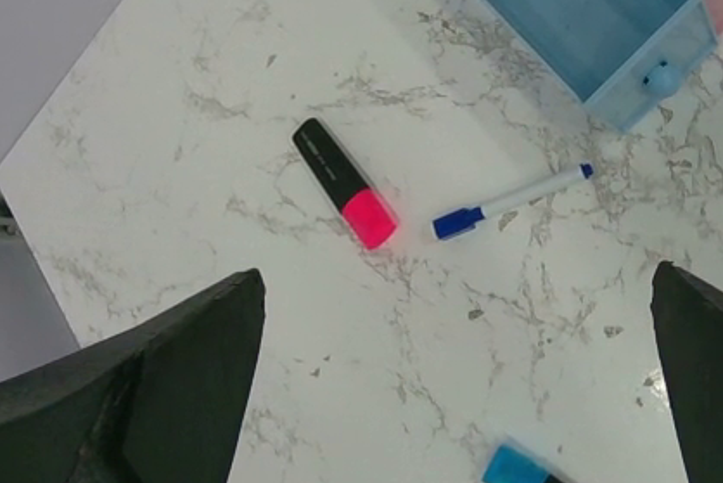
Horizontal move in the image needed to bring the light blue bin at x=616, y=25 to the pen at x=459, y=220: left.
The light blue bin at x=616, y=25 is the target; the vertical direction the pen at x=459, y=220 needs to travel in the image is up.
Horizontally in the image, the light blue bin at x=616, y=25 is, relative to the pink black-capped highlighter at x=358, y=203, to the right.
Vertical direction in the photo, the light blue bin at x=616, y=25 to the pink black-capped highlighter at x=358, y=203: down.
